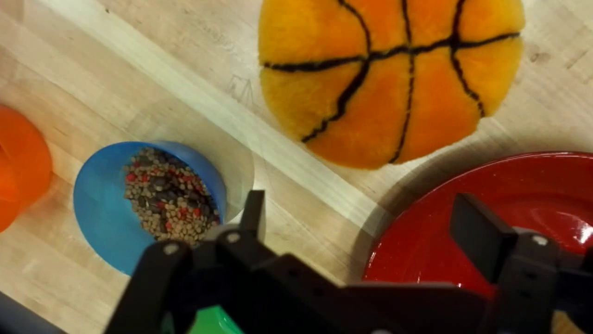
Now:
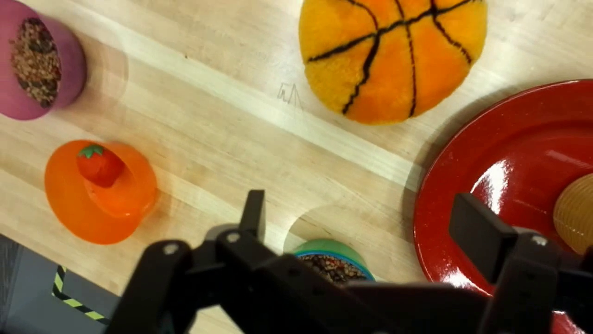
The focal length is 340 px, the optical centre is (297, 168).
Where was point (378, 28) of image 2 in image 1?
[370, 50]
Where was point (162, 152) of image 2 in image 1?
[64, 129]
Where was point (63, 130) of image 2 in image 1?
out of view
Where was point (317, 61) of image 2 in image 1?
[275, 70]
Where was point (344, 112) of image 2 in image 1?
[304, 141]
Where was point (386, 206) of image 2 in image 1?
[335, 245]
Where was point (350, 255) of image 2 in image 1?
hidden
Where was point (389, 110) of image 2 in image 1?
[363, 159]
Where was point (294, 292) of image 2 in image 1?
on the gripper
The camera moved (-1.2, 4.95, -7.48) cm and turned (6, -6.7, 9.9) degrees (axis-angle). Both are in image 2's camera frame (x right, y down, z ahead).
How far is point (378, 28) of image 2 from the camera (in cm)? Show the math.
In image 1: (370, 50)
Lens distortion: small
Corrected for the turn = (370, 50) rotated by (-6, 6.7, -9.9) degrees = (391, 72)
Shift in y = 72 - 28 = 44 px
Pixels from centre = 72 - 168 = -96 px
Depth = (focal length × move down - pixels from centre × move ahead) / shift = (340 × 4.95 - (-96) × (-7.48)) / 44 = (1683 - 718.08) / 44 = 964.92 / 44 = 21.9 cm
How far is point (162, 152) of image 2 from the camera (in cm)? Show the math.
In image 1: (64, 129)
Lens distortion: small
Corrected for the turn = (64, 129) rotated by (-6, 6.7, -9.9) degrees = (118, 201)
Shift in y = 201 - 152 = 49 px
Pixels from centre = 201 - 168 = 33 px
Depth = (focal length × move down - pixels from centre × move ahead) / shift = (340 × 4.95 - 33 × (-7.48)) / 49 = (1683 - (-246.84)) / 49 = 1929.84 / 49 = 39.4 cm
